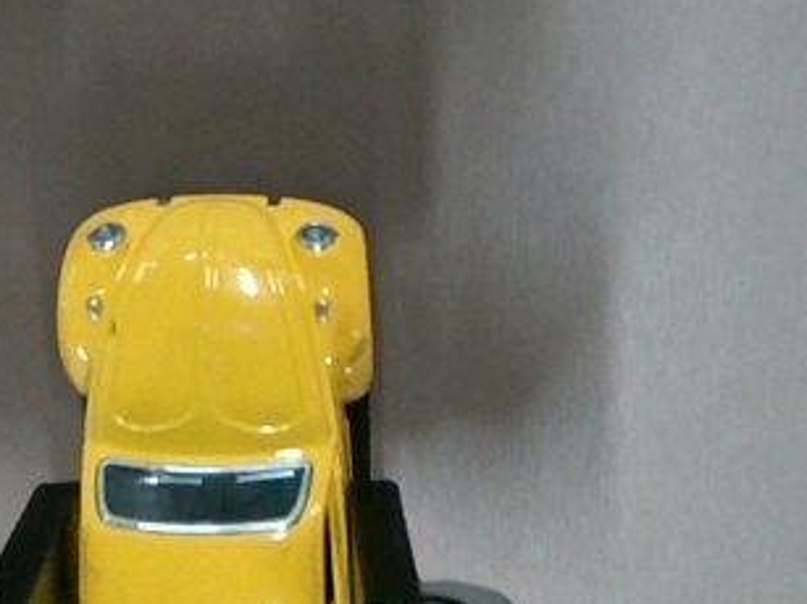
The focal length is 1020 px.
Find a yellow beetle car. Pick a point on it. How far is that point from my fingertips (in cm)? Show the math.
Where the fingertips would meet: at (218, 529), depth: about 16.4 cm
Yellow beetle car: at (211, 311), depth: about 13.7 cm
Ahead = object depth - fingertip depth = 13.7 - 16.4 = -2.7 cm
Right of the fingertips: about 0.1 cm
Down from the fingertips: about -3.9 cm
Distance = sqrt(ahead^2 + right^2 + down^2) = sqrt((-2.7)^2 + 0.1^2 + (-3.9)^2) = 4.7 cm
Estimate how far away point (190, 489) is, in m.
0.131
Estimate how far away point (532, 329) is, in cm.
15.8
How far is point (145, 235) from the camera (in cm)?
14.1
